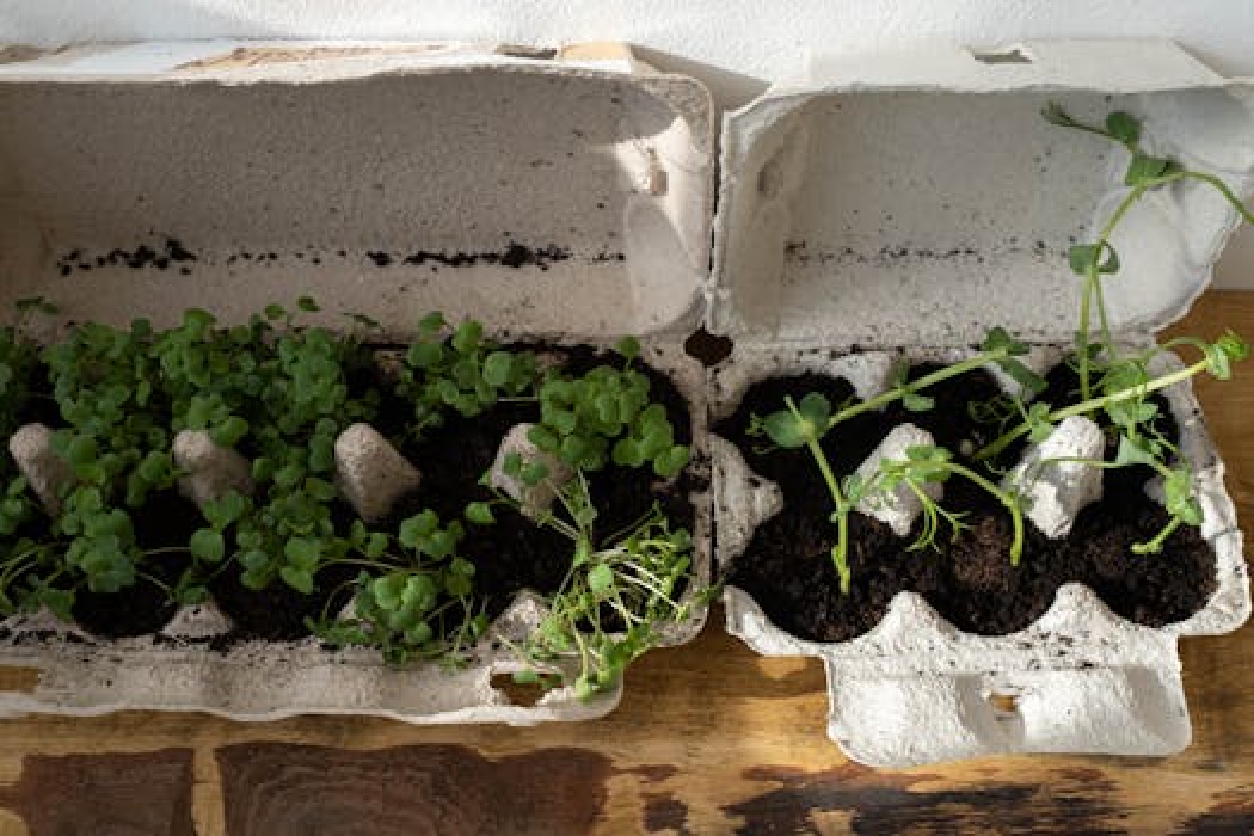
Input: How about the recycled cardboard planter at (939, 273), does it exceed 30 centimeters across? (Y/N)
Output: N
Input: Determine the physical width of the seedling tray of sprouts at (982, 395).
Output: about 15.2 centimeters
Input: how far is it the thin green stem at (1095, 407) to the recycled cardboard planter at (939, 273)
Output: about 8.7 centimeters
